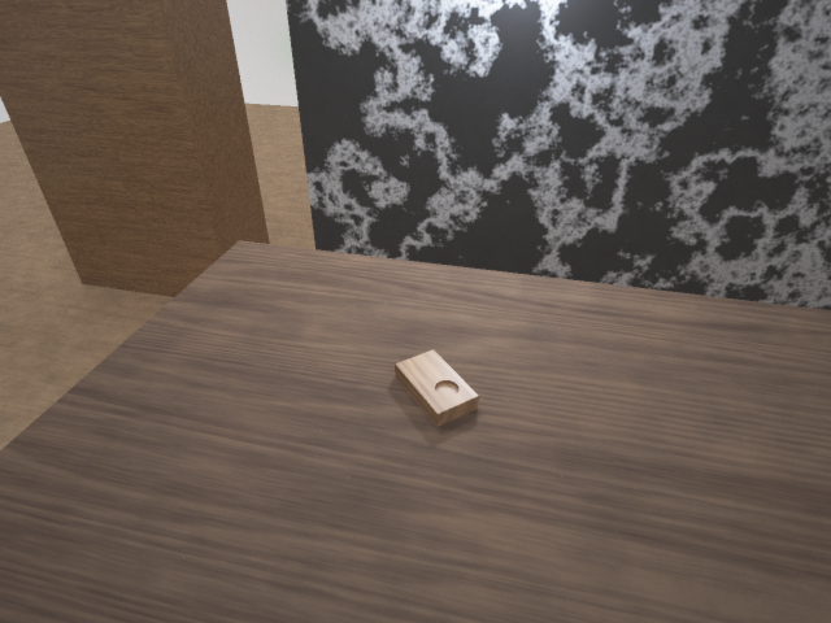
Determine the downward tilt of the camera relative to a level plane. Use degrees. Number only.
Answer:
35
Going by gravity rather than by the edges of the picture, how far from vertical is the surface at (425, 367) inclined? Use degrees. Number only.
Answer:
90
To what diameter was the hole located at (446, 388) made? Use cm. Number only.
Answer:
2.2
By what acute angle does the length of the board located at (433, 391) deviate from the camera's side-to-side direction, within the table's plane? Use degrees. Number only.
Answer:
59
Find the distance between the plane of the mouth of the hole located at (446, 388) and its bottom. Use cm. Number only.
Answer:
0.4
